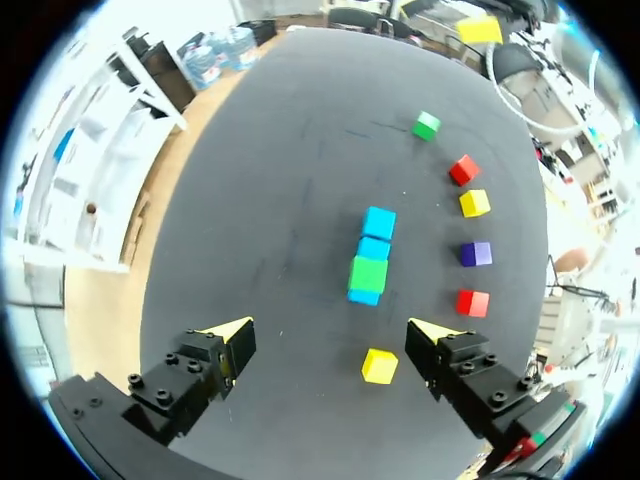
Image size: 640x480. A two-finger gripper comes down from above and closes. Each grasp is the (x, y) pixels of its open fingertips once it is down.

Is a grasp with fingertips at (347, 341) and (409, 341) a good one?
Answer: No

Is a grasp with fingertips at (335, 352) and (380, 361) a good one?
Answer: No

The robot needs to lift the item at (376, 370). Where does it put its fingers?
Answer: [[343, 364], [408, 362]]

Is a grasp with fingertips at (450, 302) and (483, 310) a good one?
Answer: Yes

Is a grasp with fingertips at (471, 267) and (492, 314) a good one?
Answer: No

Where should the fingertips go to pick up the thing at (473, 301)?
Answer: [[454, 279], [477, 327]]

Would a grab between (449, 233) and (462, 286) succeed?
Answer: No

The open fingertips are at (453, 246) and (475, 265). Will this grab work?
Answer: No

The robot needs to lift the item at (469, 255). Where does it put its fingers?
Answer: [[471, 238], [473, 273]]

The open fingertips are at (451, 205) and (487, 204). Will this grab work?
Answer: Yes

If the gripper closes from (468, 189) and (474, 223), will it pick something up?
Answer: Yes

